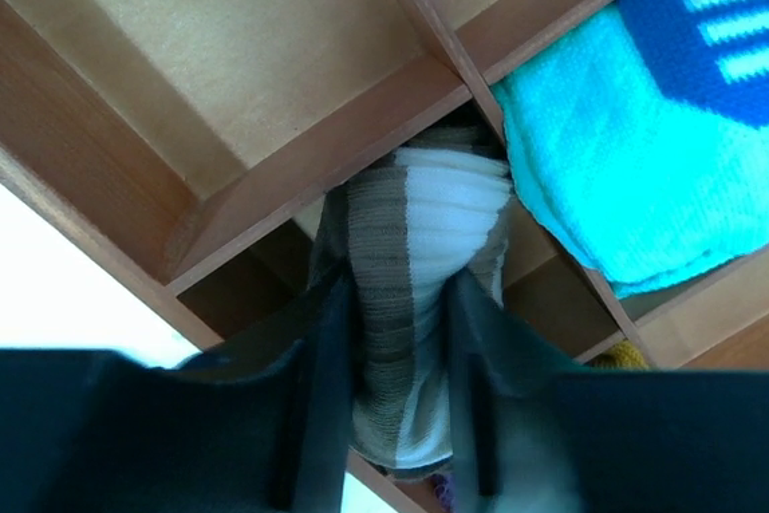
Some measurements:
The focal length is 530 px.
Looking through the camera, the striped cloth @ <421, 214> is about 0.12 metres away.
